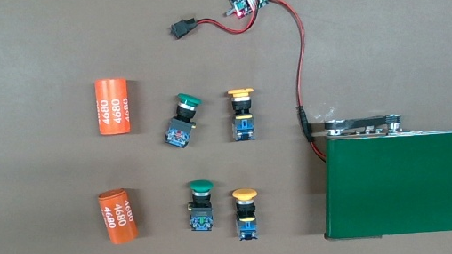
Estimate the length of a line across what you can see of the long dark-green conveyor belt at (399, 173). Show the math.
Actual span ≈ 17.6 cm
Opposite edges: (399, 115), (399, 234)
Apparent span = 234 - 115 = 119 px
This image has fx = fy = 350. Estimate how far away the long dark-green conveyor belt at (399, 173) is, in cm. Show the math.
Distance = focal length · actual span / apparent span = 350 · 17.6 / 119 = 51.8 cm
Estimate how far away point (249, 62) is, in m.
0.53
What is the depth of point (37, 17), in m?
0.52
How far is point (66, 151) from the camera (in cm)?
56.1
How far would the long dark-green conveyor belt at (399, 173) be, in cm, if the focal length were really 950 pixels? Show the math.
Distance = focal length · actual span / apparent span = 950 · 17.6 / 119 = 140.5 cm
